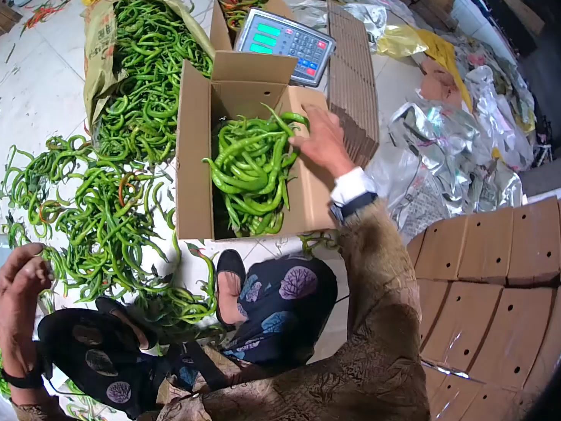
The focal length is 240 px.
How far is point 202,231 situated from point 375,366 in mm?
339

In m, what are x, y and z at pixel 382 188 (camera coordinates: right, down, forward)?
(0.396, -0.077, 0.842)

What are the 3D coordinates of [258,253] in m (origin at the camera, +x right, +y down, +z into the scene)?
(-0.072, 0.142, 0.773)

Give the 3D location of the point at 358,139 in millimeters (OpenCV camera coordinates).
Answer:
(205, -178, 564)

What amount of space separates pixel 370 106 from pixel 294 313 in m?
0.499

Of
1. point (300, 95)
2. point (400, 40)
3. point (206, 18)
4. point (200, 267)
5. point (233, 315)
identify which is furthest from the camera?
point (400, 40)

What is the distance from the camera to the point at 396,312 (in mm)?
256

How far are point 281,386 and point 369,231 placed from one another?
258mm

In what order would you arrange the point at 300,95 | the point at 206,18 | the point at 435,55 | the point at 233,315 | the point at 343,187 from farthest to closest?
the point at 435,55
the point at 206,18
the point at 233,315
the point at 300,95
the point at 343,187

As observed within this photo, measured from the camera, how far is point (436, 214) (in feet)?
2.488

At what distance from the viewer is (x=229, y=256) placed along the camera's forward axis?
2.408ft

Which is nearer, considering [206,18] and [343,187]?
[343,187]

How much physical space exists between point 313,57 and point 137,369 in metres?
0.818

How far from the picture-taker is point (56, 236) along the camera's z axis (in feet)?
1.738

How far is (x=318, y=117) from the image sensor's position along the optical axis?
1.264 feet

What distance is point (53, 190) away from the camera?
53.5 centimetres

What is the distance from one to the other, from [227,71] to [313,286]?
0.443 m

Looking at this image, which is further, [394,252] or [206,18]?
[206,18]

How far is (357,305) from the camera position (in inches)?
12.26

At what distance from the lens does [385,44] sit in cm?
112.2

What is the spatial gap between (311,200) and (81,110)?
3.109 feet

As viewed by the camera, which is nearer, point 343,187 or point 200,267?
point 343,187

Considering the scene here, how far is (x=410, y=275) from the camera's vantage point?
0.279 m
